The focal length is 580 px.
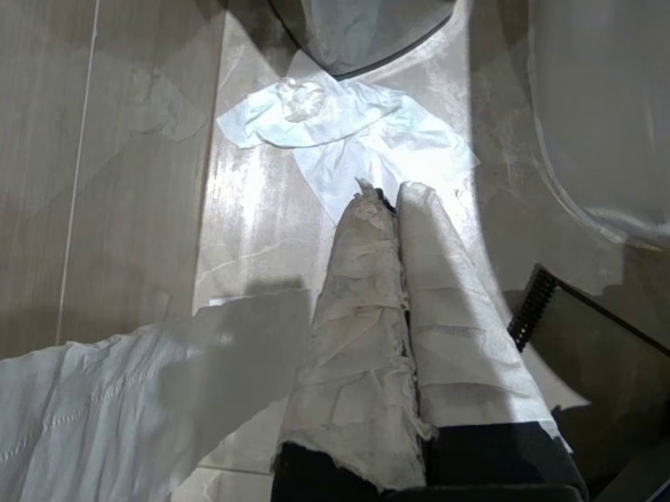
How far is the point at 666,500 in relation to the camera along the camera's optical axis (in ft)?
1.240

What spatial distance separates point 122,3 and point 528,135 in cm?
43.0

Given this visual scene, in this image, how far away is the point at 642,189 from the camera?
0.498 m

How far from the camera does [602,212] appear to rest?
588 millimetres

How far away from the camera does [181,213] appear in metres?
0.547

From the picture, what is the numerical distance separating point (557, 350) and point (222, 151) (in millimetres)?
415

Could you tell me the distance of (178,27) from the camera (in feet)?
1.541

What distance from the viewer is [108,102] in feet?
1.196

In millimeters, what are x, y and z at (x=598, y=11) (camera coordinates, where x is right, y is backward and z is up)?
(220, -470, 201)

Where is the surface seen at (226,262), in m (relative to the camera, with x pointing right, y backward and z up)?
(-0.116, -0.615, -0.012)

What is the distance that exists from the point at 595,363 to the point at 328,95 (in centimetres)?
40.2

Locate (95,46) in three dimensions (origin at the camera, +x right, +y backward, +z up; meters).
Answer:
(-0.142, -0.335, 0.121)

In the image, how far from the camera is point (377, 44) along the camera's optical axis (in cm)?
55.7

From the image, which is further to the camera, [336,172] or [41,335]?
[336,172]

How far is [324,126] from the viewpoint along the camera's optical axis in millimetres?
594

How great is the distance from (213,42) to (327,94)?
0.417 ft

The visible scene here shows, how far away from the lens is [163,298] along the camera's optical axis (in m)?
0.526

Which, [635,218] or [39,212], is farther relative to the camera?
[635,218]

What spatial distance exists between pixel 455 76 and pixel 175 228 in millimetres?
338

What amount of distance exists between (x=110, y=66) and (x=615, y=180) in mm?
440
